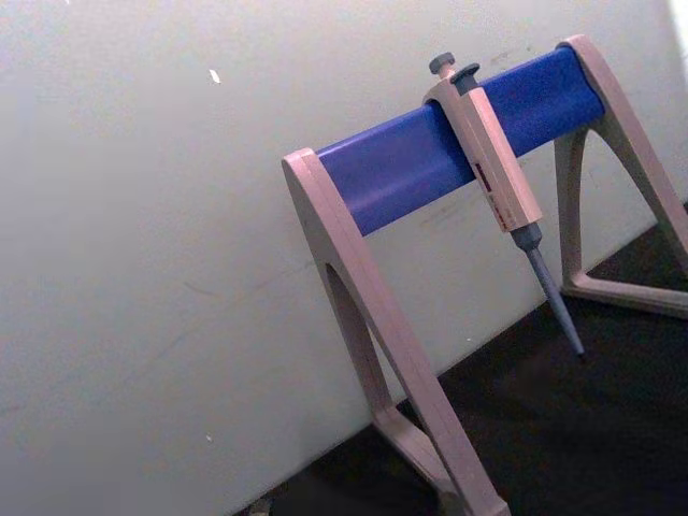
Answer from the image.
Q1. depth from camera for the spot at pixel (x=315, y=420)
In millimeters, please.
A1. approx. 436mm

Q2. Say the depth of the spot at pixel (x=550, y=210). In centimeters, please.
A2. approx. 47.5cm

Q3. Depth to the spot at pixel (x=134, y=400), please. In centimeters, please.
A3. approx. 37.8cm

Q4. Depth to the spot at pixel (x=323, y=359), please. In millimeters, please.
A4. approx. 426mm

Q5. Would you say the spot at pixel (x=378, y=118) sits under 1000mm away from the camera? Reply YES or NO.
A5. YES

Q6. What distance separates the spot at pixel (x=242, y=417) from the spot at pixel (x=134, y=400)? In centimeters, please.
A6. approx. 9.9cm

